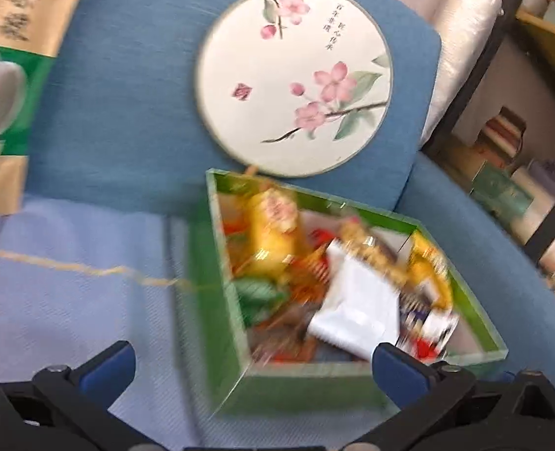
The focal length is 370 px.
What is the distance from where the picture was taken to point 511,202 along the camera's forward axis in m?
0.55

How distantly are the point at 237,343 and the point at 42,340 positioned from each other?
13.0 cm

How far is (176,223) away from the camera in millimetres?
357

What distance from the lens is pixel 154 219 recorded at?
34.6 cm

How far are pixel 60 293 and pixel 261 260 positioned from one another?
151mm

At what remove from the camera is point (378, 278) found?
28.3 centimetres

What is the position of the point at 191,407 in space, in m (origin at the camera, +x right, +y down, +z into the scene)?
(-0.054, 0.115, 0.208)

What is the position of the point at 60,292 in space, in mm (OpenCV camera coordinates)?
(-157, 46, 228)

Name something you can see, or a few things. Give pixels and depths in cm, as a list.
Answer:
- round flowered fan [293, 80]: 33.4 cm
- green open box [235, 331]: 19.7 cm
- white packet [357, 311]: 24.3 cm

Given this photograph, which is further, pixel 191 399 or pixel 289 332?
pixel 289 332

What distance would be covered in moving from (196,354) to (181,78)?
24.5 cm

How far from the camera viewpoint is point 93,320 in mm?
225

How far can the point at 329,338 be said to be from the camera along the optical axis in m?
0.24

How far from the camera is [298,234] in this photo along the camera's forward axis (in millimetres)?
290

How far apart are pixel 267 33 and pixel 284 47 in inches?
0.84

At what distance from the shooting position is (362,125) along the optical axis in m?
0.38

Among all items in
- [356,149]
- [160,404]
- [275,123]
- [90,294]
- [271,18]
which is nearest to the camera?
[160,404]

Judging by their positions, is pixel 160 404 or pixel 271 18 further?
pixel 271 18
